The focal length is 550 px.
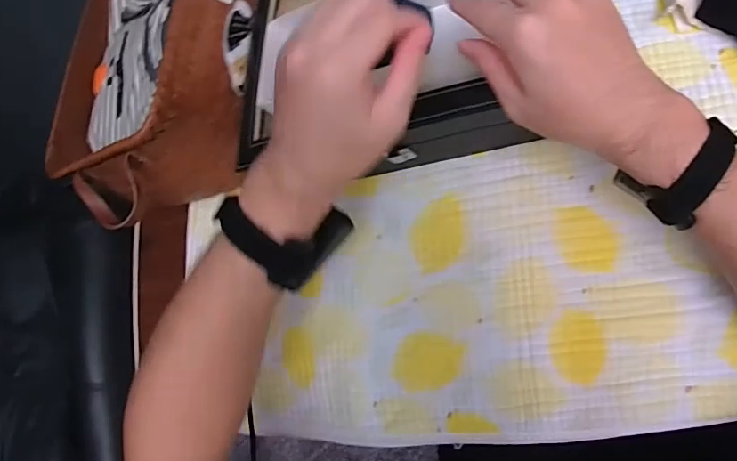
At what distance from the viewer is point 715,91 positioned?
378 millimetres

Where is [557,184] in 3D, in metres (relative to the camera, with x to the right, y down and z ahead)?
(0.160, -0.038, 0.444)

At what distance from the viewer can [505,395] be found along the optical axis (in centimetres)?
43.7

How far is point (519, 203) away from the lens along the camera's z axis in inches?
18.05

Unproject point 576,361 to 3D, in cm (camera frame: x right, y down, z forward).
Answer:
(16.1, 11.0, 41.1)

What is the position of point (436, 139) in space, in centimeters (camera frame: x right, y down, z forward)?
(5.8, -7.9, 46.8)

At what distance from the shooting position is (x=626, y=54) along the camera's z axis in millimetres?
278

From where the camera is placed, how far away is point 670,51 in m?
0.407

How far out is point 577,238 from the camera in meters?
0.426

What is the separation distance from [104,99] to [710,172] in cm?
70.1

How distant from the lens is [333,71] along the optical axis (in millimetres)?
293

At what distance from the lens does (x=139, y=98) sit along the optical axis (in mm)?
618

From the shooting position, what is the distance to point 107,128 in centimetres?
65.6
